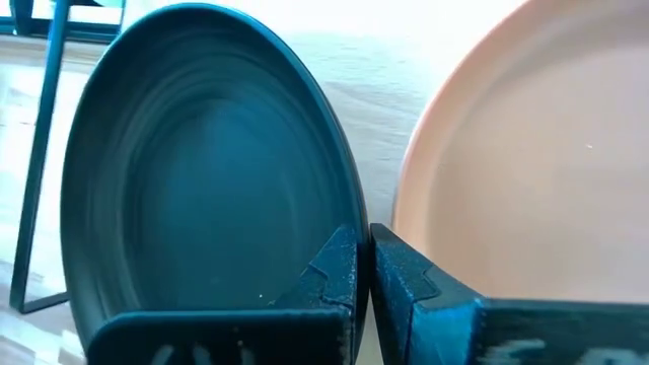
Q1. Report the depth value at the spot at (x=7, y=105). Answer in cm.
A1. about 45.4 cm

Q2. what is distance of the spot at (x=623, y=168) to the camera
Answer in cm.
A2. about 12.1 cm

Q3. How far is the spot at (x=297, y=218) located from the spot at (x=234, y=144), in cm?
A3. about 4.6 cm

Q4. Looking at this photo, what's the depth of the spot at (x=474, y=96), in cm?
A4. about 12.6 cm

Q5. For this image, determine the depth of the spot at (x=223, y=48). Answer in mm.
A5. about 137 mm

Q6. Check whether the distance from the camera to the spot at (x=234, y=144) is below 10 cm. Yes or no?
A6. no

